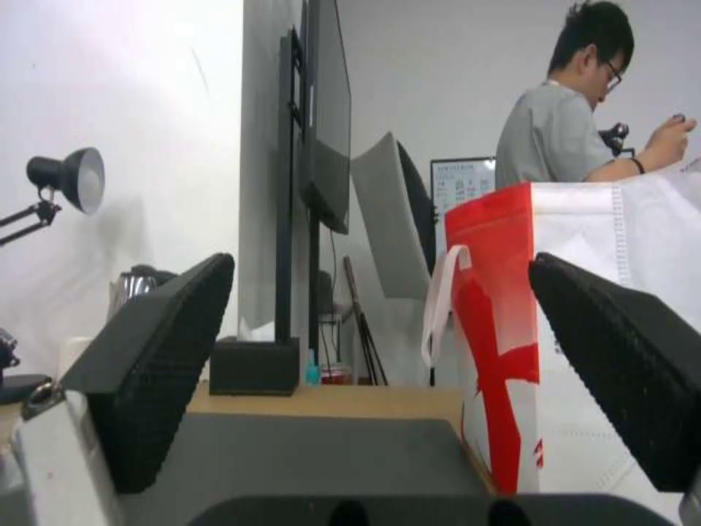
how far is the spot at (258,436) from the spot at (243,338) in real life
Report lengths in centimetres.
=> about 31.2 cm
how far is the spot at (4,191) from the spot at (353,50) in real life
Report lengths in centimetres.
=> about 276.3 cm
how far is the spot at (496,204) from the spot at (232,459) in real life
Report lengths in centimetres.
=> about 46.8 cm
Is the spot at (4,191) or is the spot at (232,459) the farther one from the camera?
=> the spot at (4,191)
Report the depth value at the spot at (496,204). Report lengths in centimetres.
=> about 39.4 cm
